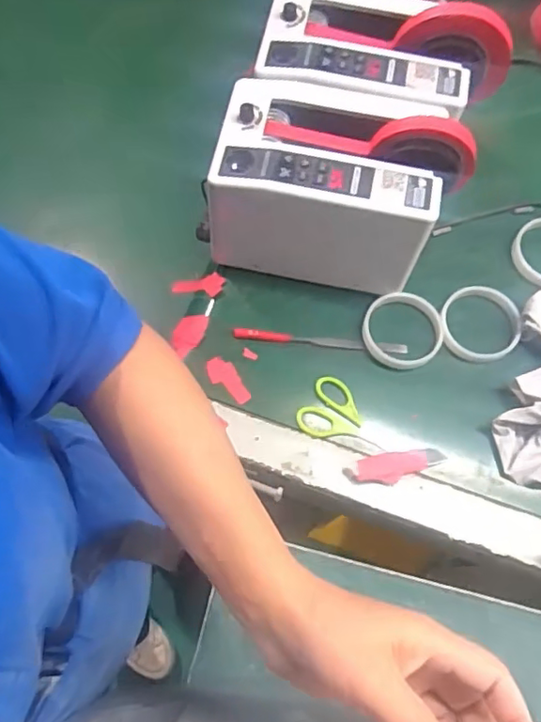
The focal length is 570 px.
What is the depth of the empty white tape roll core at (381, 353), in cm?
60.7
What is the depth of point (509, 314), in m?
0.604
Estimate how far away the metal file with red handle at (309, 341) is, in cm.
60.6
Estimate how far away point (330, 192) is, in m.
0.511
